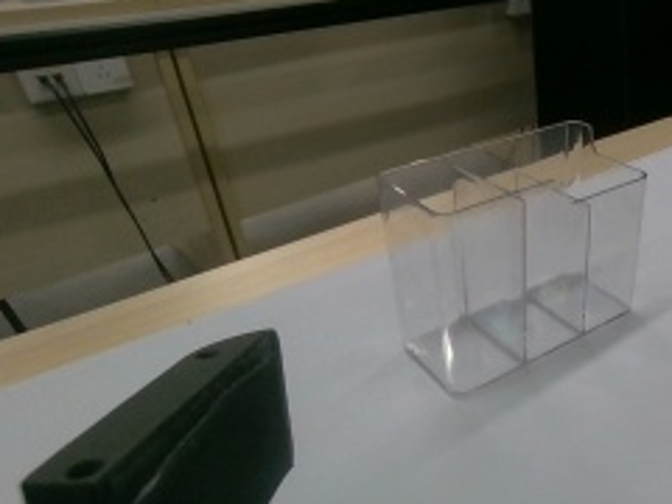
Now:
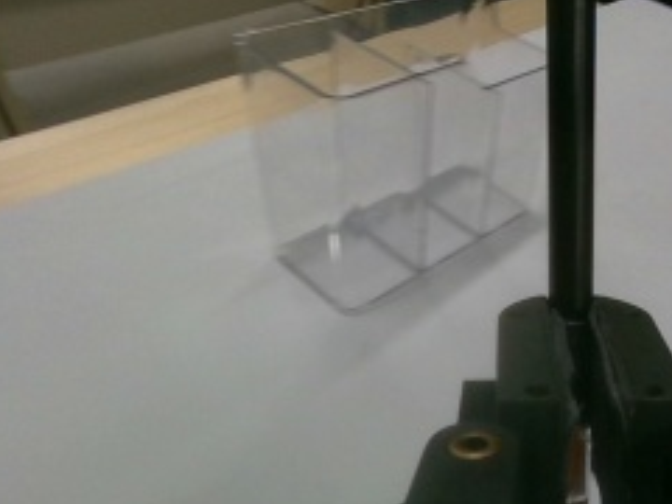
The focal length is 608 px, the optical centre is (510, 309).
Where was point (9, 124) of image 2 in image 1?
[237, 256]
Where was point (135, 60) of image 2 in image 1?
[334, 203]
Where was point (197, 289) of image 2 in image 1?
[343, 375]
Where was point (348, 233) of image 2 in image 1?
[464, 330]
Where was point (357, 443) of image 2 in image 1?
out of view
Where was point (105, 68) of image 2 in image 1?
[310, 211]
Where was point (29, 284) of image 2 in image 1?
hidden
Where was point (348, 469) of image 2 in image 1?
out of view
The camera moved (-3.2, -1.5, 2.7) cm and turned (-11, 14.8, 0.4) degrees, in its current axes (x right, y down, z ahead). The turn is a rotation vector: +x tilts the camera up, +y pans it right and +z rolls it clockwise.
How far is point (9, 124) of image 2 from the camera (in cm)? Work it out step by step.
Same point in image 1: (237, 256)
Lens distortion: small
Without the rotation = (237, 256) rotated by (11, -14.8, -0.4) degrees = (0, 116)
Parallax in x = 0 - 9 = -9 px, too small to triangulate
Depth by eye ≈ 117.0 cm
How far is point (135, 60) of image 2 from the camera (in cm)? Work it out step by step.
Same point in image 1: (334, 203)
Lens distortion: small
Without the rotation = (334, 203) rotated by (11, -14.8, -0.4) degrees = (126, 56)
Parallax in x = 126 - 135 = -9 px, too small to triangulate
Depth by eye ≈ 149.5 cm
